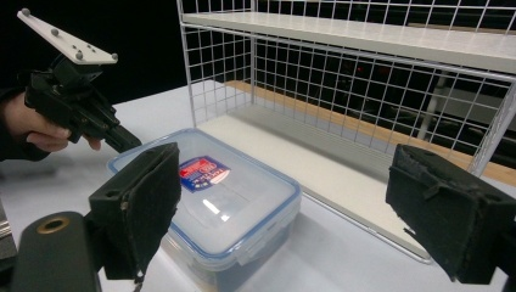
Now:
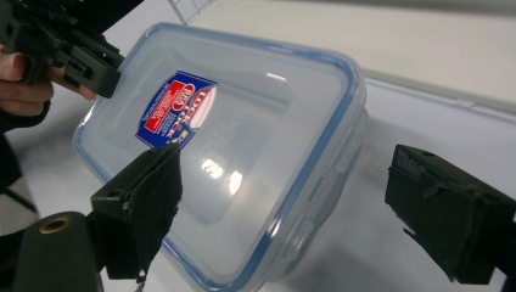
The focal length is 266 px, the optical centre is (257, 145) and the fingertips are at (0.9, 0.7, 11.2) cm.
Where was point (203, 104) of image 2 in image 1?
[220, 175]
